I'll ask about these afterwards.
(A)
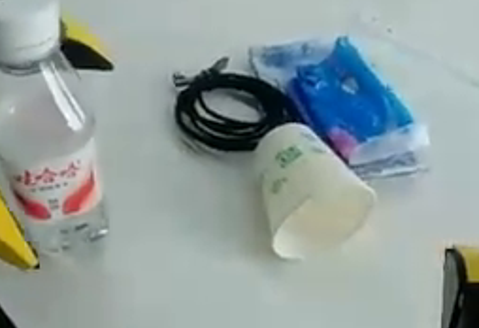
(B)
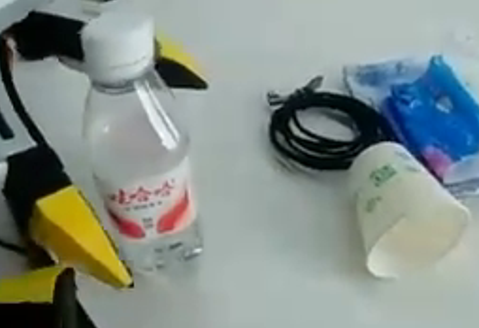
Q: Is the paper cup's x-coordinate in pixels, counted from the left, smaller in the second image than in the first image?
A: no
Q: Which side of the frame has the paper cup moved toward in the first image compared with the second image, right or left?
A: left
